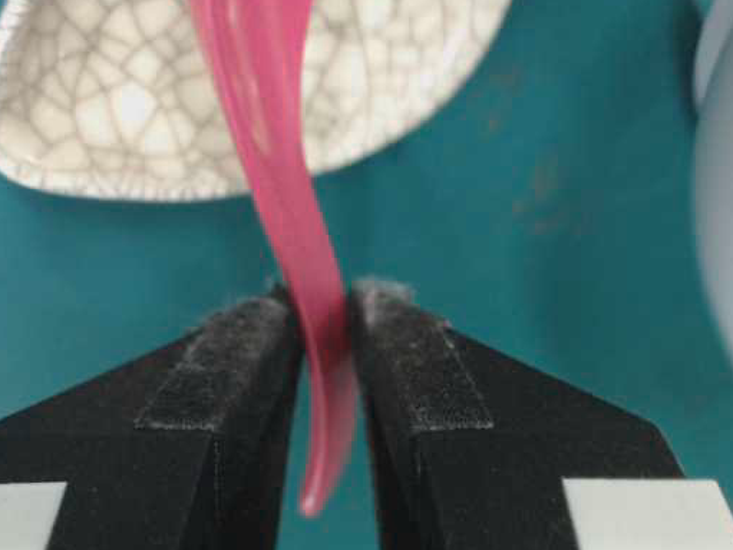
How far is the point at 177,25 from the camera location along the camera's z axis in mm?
159

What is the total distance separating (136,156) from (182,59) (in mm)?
20

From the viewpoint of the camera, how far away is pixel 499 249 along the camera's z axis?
230mm

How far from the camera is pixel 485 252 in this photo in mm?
229

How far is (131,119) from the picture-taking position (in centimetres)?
15.8

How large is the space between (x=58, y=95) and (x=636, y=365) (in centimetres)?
19.3

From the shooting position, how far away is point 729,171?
0.16 meters

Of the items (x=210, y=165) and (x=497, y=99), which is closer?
(x=210, y=165)

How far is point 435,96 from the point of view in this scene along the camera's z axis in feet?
0.53

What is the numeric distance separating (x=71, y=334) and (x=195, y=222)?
3.6cm

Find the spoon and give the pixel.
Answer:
(258, 86)

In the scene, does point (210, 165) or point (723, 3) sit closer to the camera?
point (210, 165)

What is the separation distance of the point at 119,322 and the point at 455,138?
0.08 meters

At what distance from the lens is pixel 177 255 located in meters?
0.19

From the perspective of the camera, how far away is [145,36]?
0.514 feet

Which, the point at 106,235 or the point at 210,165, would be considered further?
the point at 106,235

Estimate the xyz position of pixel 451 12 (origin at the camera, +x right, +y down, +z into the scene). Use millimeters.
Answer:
(14, -44, 156)

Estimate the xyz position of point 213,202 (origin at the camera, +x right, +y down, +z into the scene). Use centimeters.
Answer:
(-3.1, -1.5, 19.0)
